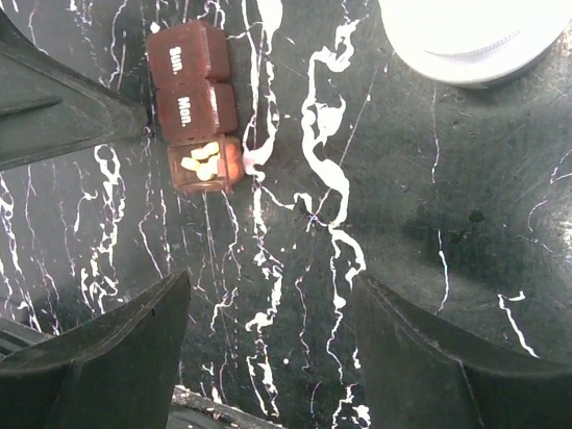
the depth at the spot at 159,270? 29.2 centimeters
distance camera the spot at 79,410 6.3 centimeters
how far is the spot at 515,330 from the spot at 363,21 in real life 15.7 centimeters
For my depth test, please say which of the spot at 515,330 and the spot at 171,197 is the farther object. The spot at 171,197
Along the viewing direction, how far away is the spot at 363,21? 18.7 centimeters
